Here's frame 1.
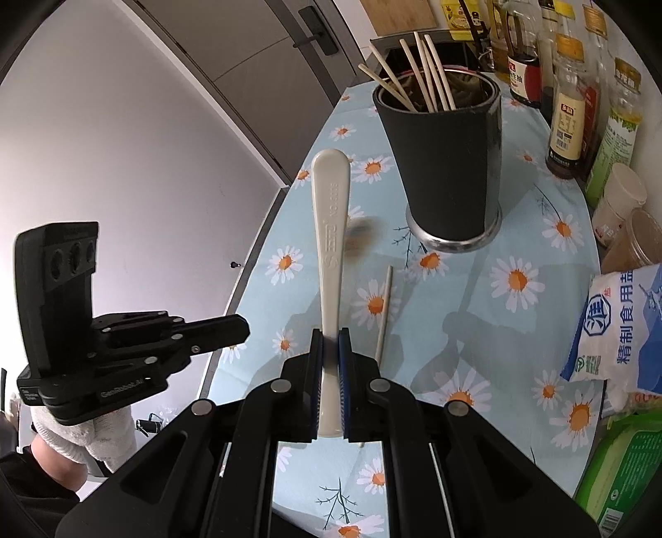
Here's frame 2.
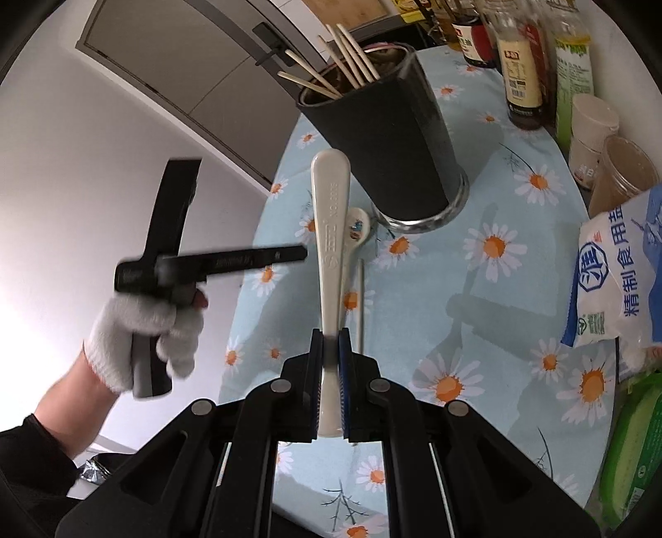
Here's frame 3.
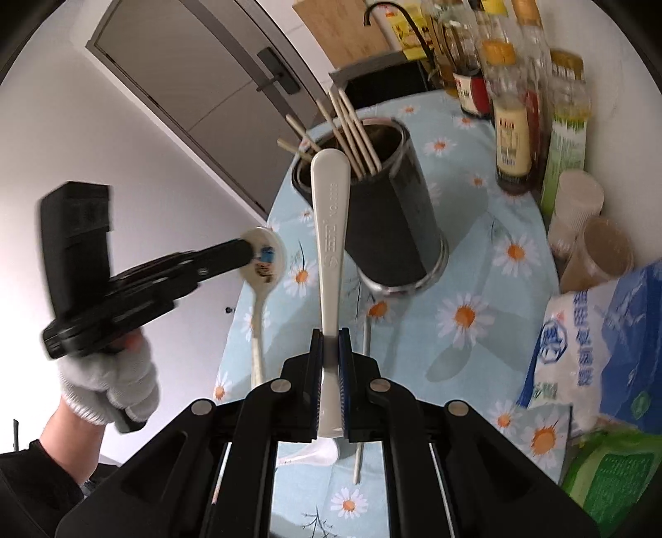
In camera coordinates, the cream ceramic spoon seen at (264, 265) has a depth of 17.7 cm.
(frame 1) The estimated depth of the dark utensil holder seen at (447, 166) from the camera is 16.7 cm.
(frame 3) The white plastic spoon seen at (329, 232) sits 10.4 cm from the camera.
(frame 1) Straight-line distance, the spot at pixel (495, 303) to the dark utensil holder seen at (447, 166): 13.9 cm.
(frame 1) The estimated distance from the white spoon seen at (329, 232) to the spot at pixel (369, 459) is 21.5 cm.
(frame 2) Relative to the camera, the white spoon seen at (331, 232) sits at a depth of 10.5 cm.
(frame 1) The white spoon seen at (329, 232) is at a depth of 10.6 cm.
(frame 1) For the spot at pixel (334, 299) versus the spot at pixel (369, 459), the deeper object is the spot at pixel (369, 459).
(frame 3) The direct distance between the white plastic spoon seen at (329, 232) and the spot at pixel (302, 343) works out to 24.0 cm.
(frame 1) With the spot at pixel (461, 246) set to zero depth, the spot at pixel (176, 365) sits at -13.1 cm.
